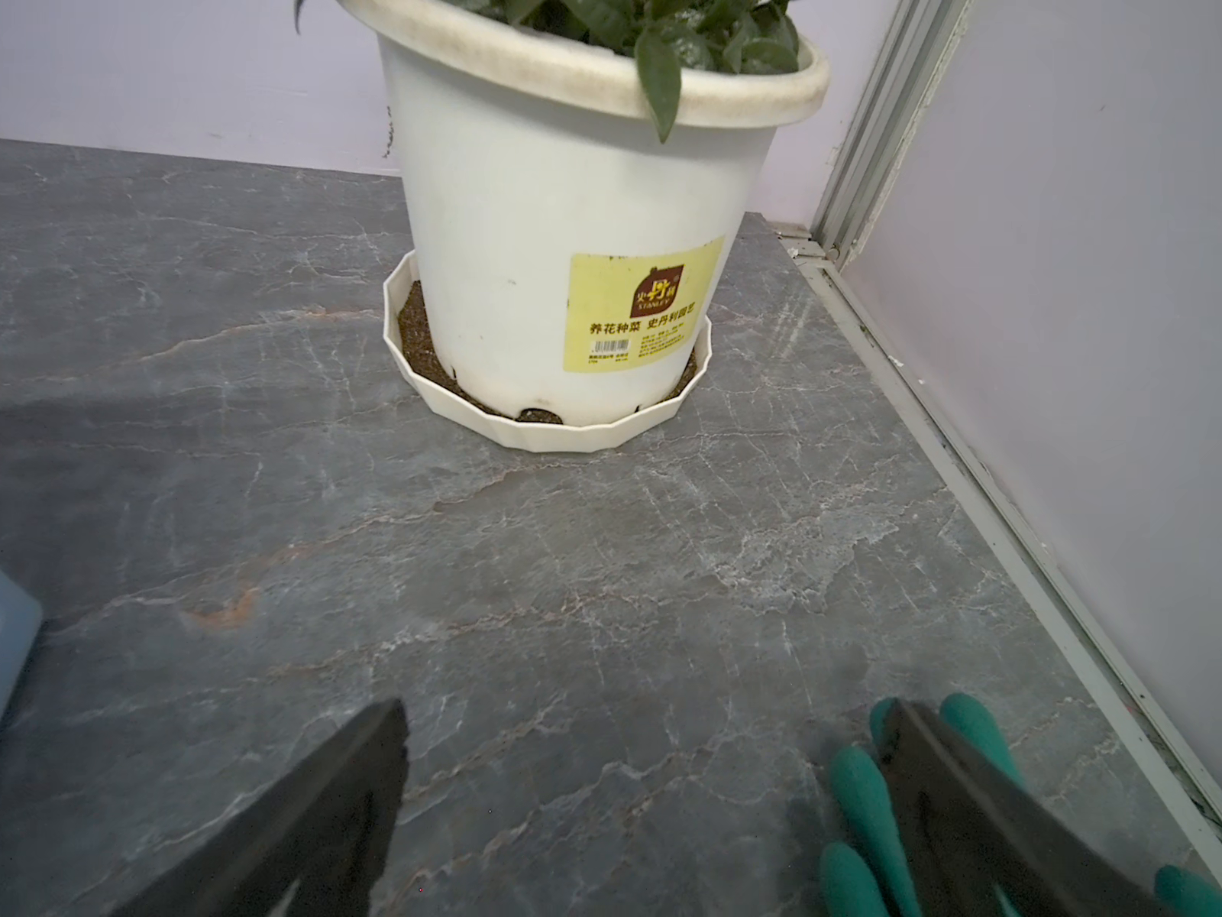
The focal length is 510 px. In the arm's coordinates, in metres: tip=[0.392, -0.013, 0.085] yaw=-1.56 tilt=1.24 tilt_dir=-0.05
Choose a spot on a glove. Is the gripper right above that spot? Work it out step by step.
Glove: pixel (864, 787)
Where the gripper would land: (597, 826)
Gap right in the image ≈ 0.077 m
Gap up in the image ≈ 0.009 m
Image right, in the arm's axes = (cos(yaw), sin(yaw)) = (cos(-1.56), sin(-1.56)) = (0.011, -1.000)
Image up, in the arm's axes = (-sin(yaw), cos(yaw)) = (1.000, 0.011)
Move = gap right * image right + gap up * image up = 0.077 * (0.011, -1.000) + 0.009 * (1.000, 0.011) = (0.010, -0.077) m
Goal = tip + move = (0.392, -0.013) + (0.010, -0.077) = (0.402, -0.090) m
Distance to move = sqrt(0.010^2 + (-0.077)^2) = 0.078 m
Lined up (within 0.02 m)? 0.078 >= 0.02, so no
